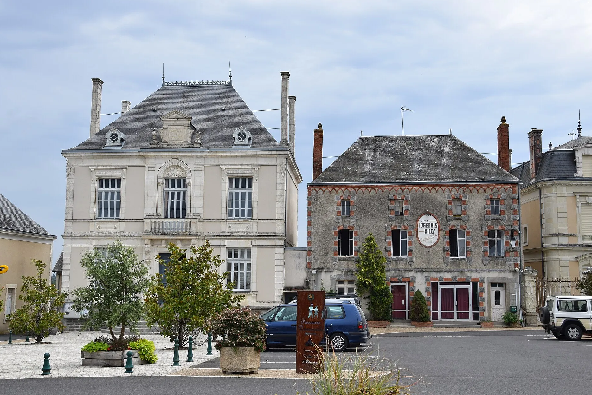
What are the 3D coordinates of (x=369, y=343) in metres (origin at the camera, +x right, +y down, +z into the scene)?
(2.45, 4.83, 20.36)

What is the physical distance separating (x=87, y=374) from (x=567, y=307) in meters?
17.5

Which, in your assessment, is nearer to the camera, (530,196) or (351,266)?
(351,266)

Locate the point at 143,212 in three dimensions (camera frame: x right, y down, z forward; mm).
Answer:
(-7434, 724, 29572)

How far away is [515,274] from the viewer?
30328 millimetres

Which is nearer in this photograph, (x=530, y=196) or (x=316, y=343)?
(x=316, y=343)

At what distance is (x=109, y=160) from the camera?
98.1 ft

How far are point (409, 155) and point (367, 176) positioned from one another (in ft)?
9.13

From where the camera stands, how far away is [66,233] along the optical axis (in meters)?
29.7

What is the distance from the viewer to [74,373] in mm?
13789

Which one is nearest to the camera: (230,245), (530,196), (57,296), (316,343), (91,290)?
(316,343)

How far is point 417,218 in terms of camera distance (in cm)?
3083

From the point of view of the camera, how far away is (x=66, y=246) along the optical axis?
29.6m

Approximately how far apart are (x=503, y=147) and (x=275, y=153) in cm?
1254

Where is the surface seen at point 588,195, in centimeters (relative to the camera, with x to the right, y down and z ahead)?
(1585, -10, 3342)

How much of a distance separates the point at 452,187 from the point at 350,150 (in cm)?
571

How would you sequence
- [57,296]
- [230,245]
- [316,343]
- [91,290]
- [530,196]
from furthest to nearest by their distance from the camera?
1. [530,196]
2. [230,245]
3. [57,296]
4. [91,290]
5. [316,343]

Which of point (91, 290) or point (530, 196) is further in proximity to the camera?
point (530, 196)

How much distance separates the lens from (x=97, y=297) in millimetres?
15912

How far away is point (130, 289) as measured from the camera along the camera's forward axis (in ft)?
52.8

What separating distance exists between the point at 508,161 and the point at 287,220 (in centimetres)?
1219

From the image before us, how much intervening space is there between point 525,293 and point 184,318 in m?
18.3

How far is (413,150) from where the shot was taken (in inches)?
1288
